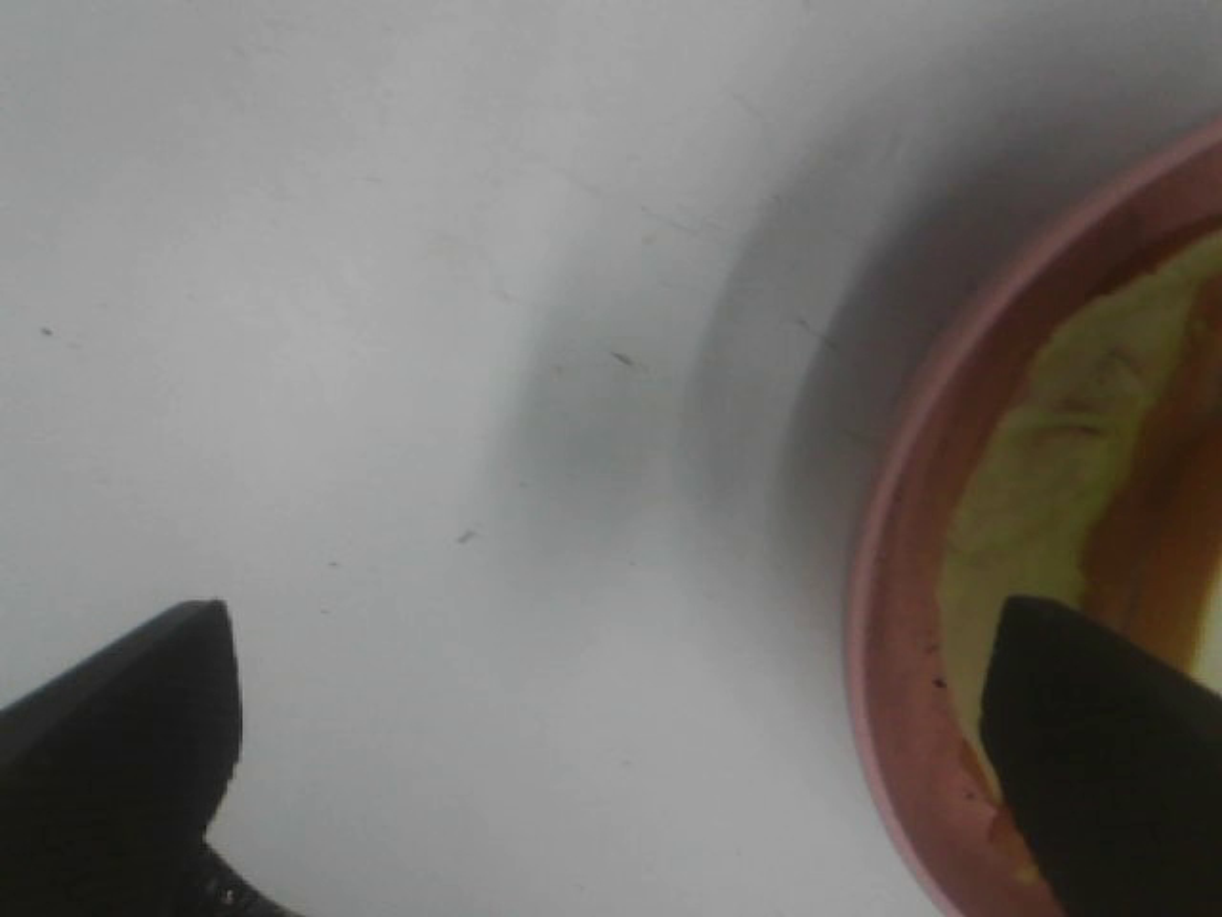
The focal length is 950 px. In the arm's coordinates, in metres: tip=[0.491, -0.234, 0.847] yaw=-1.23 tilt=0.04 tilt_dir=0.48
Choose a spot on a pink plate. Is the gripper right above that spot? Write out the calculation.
Pink plate: pixel (936, 810)
Where the gripper would land: (604, 425)
Gap right in the image: about 0.073 m
Gap up in the image: about -0.080 m
Image right, in the arm's axes = (cos(yaw), sin(yaw)) = (cos(-1.23), sin(-1.23)) = (0.334, -0.942)
Image up, in the arm's axes = (-sin(yaw), cos(yaw)) = (0.942, 0.334)
Move = gap right * image right + gap up * image up = 0.073 * (0.334, -0.942) + (-0.080) * (0.942, 0.334) = (-0.051, -0.095) m
Target = tip + move = (0.491, -0.234) + (-0.051, -0.095) = (0.440, -0.329) m
Length of the move = sqrt((-0.051)^2 + (-0.095)^2) = 0.108 m
Lined up (within 0.02 m)? 0.108 >= 0.02, so no
